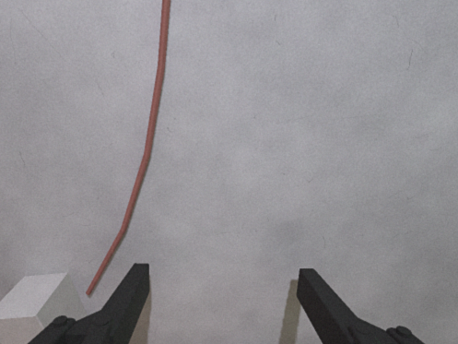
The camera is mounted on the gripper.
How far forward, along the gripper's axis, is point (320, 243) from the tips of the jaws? 0.6 cm
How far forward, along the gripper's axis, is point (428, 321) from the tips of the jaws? 1.8 cm
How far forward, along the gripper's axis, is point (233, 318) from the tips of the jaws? 1.9 cm
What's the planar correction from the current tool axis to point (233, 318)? right: 0.8 cm; down: 4.0 cm
